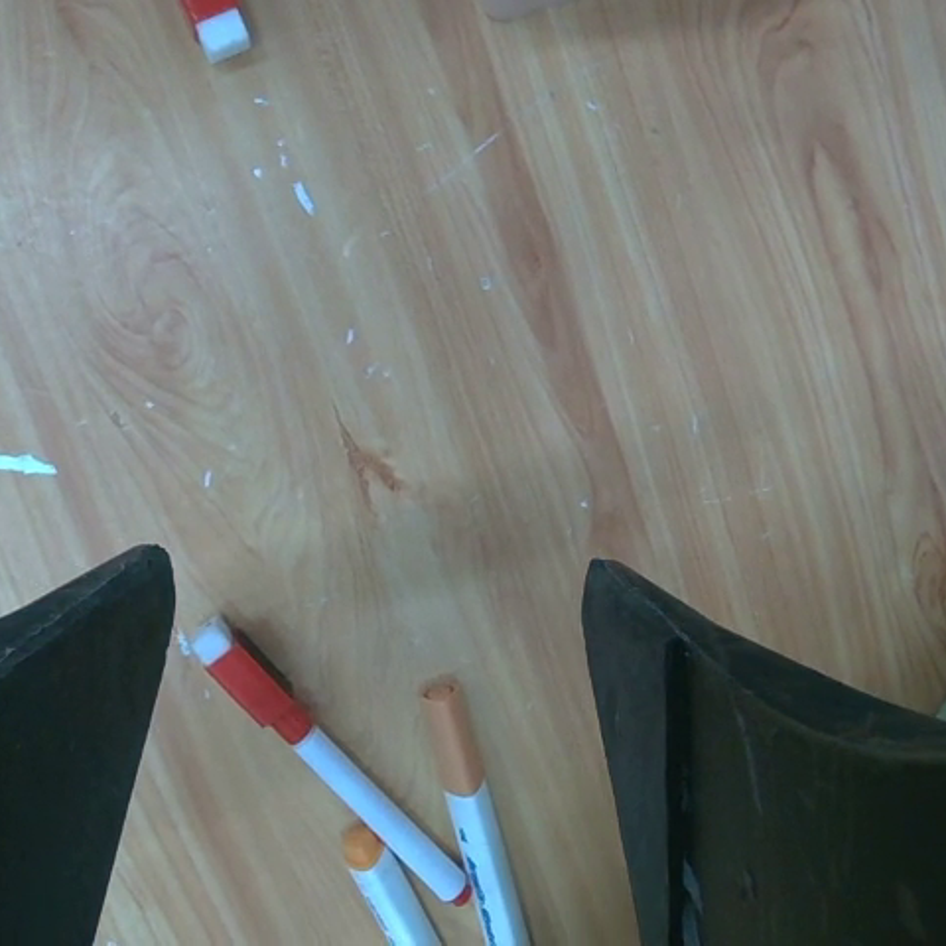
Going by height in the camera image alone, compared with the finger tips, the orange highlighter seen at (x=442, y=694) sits lower.
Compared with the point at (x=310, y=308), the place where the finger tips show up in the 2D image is lower.
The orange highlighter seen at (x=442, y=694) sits 103 millimetres from the gripper's fingertips.
